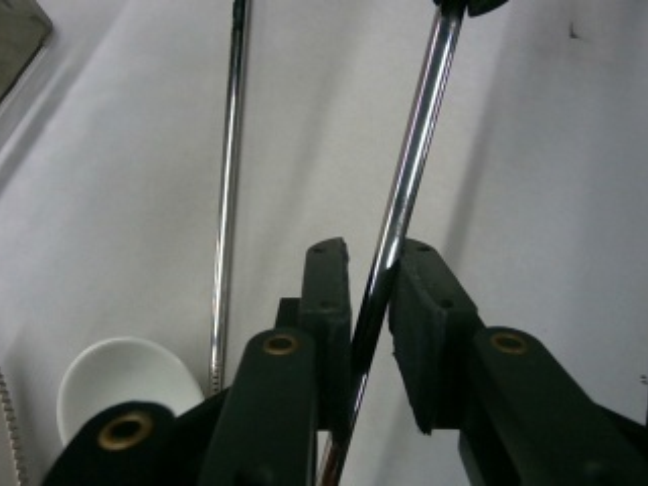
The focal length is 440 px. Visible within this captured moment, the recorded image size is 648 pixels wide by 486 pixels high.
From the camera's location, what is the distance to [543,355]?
2.57 inches

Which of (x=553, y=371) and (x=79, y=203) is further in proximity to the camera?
(x=79, y=203)

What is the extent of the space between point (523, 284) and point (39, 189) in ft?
0.629

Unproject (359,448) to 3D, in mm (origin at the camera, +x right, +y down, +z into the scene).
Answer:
(12, 66, 141)

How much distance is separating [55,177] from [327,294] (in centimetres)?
15.2

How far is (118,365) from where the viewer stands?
0.461ft

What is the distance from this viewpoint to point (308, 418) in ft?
0.181

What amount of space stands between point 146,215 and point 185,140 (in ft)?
0.117

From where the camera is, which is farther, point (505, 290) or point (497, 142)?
point (497, 142)

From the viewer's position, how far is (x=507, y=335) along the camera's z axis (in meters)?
0.070

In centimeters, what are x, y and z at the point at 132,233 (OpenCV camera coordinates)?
(-7.4, -0.4, 17.0)

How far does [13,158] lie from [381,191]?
153mm

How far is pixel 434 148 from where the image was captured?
0.178m

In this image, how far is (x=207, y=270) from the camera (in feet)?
0.538

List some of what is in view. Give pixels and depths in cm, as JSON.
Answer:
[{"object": "thin shiny metal rod", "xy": [410, 152], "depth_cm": 8.8}, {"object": "small white spoon bowl", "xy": [120, 381], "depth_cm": 14.4}]

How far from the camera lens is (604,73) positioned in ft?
0.612

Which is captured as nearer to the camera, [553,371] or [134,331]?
[553,371]

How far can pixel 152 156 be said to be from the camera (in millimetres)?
182
